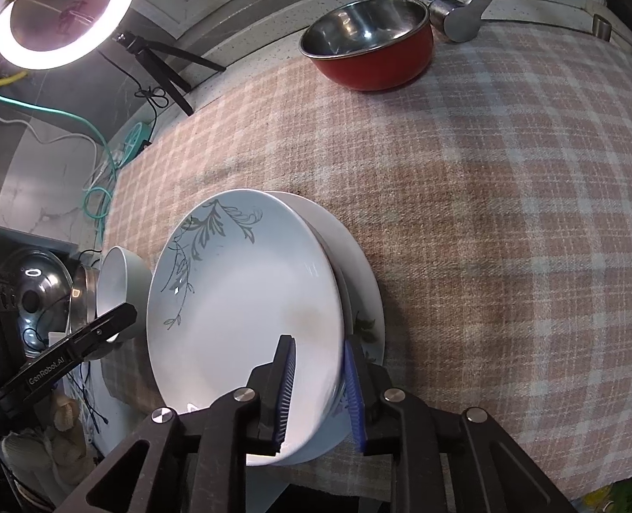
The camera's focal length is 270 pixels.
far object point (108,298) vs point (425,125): Point (108,298)
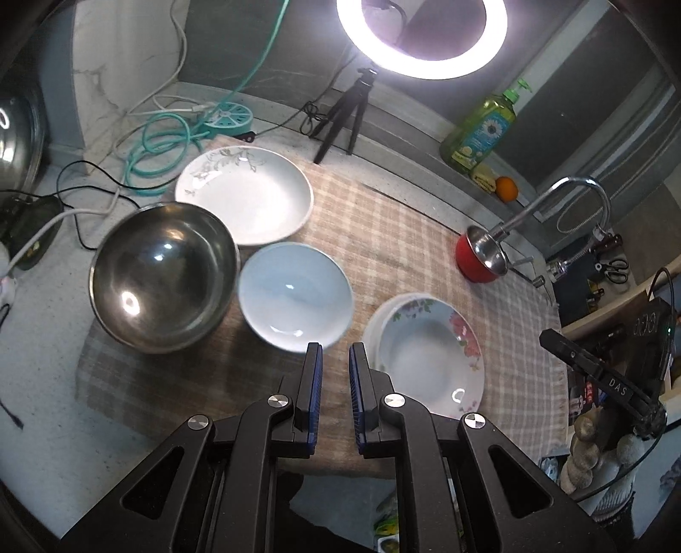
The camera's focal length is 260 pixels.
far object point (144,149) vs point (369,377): Point (144,149)
